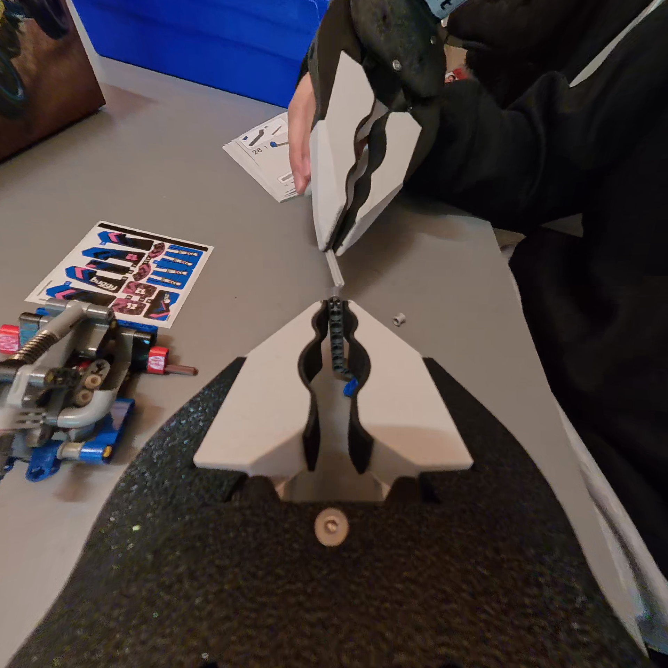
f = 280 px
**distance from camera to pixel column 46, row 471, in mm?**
114

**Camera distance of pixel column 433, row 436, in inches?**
2.8

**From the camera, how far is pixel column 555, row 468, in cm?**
17.9

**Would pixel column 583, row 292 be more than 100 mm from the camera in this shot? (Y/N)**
Y

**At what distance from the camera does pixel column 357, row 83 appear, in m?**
0.154

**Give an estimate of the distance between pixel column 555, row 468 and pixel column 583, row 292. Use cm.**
18.6

